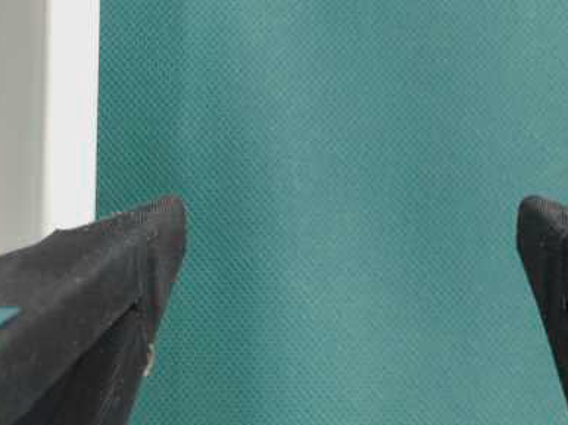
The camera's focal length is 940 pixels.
Prompt: Judging from the image, how far is pixel column 373, row 103 from pixel column 184, row 19 (metres)?
Response: about 0.051 metres

Prompt: How far is pixel column 483, row 372 from me, looking through this camera (metres)?
Response: about 0.224 metres

Prompt: For the log: distance between pixel column 552, row 38 and pixel column 383, row 383 (metres)?
Response: about 0.094 metres

